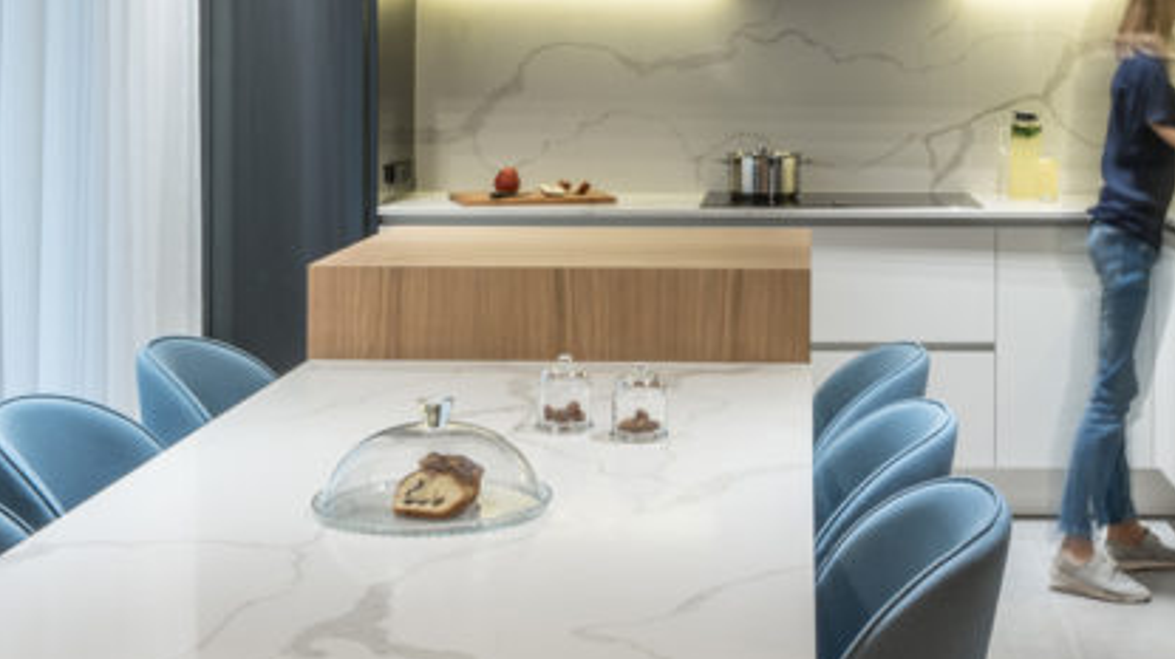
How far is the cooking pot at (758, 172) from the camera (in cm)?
495.7
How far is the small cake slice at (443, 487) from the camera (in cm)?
169.3
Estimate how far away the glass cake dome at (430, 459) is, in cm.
172.7
